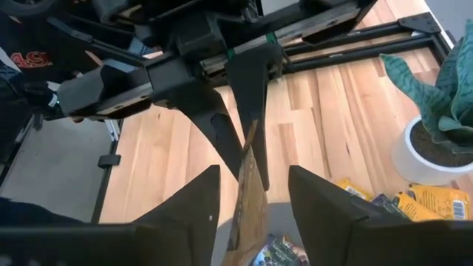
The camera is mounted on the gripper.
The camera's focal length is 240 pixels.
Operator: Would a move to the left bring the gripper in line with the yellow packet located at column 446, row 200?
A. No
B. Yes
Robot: A
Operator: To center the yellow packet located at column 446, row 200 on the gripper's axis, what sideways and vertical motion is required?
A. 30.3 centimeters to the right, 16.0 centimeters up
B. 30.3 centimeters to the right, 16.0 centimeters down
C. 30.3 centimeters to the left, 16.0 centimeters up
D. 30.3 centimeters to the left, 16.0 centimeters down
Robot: B
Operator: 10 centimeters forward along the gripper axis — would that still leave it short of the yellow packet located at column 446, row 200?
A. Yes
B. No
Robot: A
